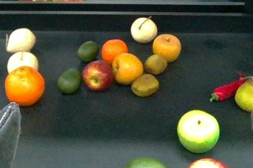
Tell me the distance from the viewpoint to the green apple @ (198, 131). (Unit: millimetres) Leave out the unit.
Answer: 562
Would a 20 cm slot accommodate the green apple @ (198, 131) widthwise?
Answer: yes
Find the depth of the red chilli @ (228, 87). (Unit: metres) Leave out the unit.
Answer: 0.725
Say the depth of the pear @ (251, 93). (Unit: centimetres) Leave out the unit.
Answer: 65.8
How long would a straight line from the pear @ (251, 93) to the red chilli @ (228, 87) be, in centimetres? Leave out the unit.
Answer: 7.3
